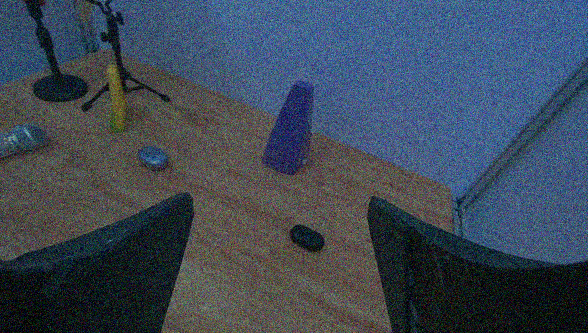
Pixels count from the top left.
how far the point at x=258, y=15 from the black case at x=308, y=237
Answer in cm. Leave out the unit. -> 52.4
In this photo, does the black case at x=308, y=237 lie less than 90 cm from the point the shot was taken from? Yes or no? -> yes
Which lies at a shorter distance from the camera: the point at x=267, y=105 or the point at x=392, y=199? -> point at x=392, y=199
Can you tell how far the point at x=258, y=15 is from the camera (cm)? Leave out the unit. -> 70.4
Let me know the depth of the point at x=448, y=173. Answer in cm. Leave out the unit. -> 76.3
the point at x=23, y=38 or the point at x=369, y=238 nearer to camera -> point at x=369, y=238
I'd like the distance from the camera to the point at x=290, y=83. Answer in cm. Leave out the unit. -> 77.8
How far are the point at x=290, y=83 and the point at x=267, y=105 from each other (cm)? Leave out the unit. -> 10.3
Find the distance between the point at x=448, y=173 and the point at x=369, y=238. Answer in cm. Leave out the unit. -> 32.2
